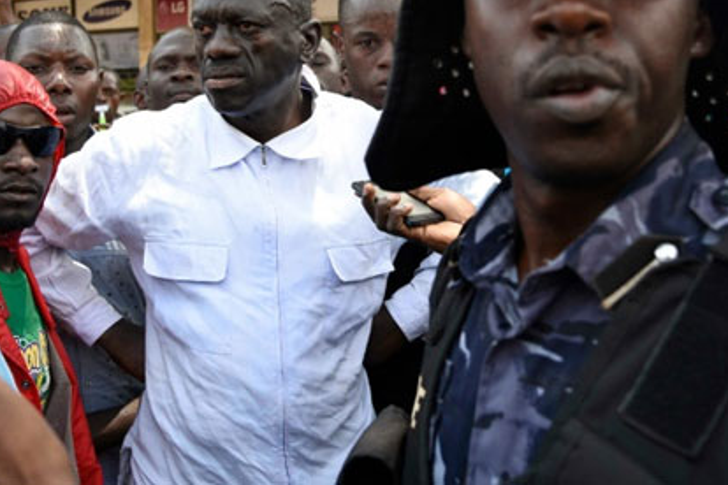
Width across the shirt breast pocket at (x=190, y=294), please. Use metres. 0.11 meters
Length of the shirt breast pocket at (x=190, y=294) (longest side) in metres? 0.17 meters
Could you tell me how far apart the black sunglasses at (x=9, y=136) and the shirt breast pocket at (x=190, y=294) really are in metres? 0.37 meters
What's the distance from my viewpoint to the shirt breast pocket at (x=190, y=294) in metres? 2.01 meters
